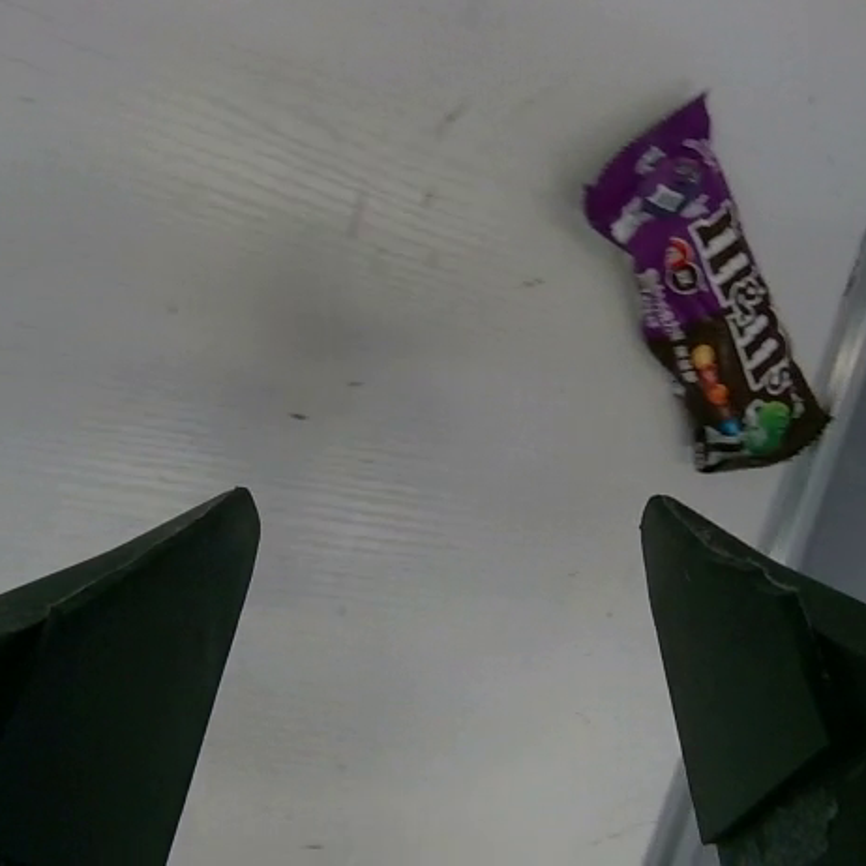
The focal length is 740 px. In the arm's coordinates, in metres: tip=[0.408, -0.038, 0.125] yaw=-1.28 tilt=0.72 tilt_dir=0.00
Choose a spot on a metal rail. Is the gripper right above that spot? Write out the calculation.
Metal rail: at (851, 343)
Spot straight below the gripper: (385, 414)
Offset right in the picture ≈ 0.191 m
Offset up in the picture ≈ 0.021 m
Picture right, in the arm's axes = (cos(yaw), sin(yaw)) = (cos(-1.28), sin(-1.28)) = (0.287, -0.958)
Picture up, in the arm's axes = (-sin(yaw), cos(yaw)) = (0.958, 0.287)
Move = offset right × picture right + offset up × picture up = 0.191 × (0.287, -0.958) + 0.021 × (0.958, 0.287) = (0.075, -0.177) m
New position = tip + move = (0.408, -0.038) + (0.075, -0.177) = (0.483, -0.215) m
Length of the move = √(0.075² + (-0.177)²) = 0.192 m
Lined up (within 0.02 m)? 0.192 ≥ 0.02, so no
